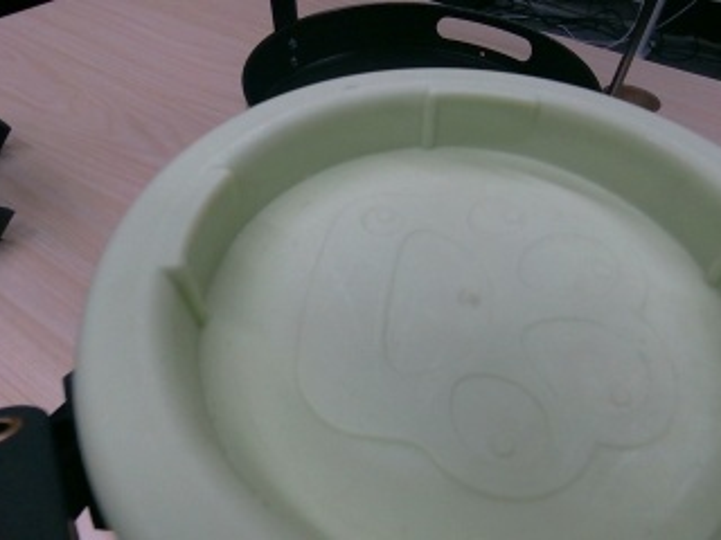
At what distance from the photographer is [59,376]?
9.14 inches

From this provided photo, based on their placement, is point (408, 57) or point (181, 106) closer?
point (181, 106)

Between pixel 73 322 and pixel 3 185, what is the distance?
0.138 meters

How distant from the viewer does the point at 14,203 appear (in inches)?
12.30

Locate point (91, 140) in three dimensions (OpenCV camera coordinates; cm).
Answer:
(-19.1, -9.2, 35.6)

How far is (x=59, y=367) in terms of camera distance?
0.236 m

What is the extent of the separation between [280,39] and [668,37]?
78.90 inches

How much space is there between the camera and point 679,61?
5.621ft

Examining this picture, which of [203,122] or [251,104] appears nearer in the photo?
[251,104]

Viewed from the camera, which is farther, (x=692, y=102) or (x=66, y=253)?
(x=692, y=102)

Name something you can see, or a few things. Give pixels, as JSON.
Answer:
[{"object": "dish", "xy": [451, 327]}]

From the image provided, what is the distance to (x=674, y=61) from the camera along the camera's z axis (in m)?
1.712

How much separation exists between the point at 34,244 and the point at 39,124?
0.133m

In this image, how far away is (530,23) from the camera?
6.115 feet

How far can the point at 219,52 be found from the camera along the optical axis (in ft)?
1.467

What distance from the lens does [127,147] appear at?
13.81 inches

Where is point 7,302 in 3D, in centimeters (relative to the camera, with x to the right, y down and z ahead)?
(-18.2, 1.7, 26.1)

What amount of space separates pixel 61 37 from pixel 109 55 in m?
0.062
